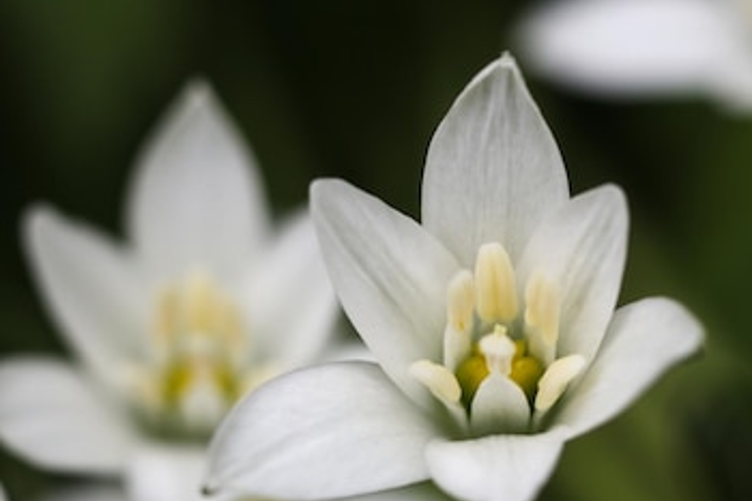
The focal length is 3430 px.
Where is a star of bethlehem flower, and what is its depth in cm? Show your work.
Pixel: (460, 327)
Endpoints: (288, 499), (606, 185)
Size in the image = sqrt((606 - 288)^2 + (499 - 185)^2) = 447 px
Physical size ≈ 2.6 cm
Distance from the camera = focal length * physical size / size in the image = 3430 * 2.6 / 447 = 20.0 cm
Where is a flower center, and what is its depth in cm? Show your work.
Pixel: (499, 349)
Endpoints: (497, 433), (503, 248)
Size in the image = sqrt((503 - 497)^2 + (433 - 248)^2) = 185 px
Physical size ≈ 1.1 cm
Distance from the camera = focal length * physical size / size in the image = 3430 * 1.1 / 185 = 20.4 cm
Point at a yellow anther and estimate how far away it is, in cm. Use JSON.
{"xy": [542, 315], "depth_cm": 20.3}
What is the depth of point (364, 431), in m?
0.20
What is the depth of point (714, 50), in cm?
28.6
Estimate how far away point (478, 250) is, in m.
0.20
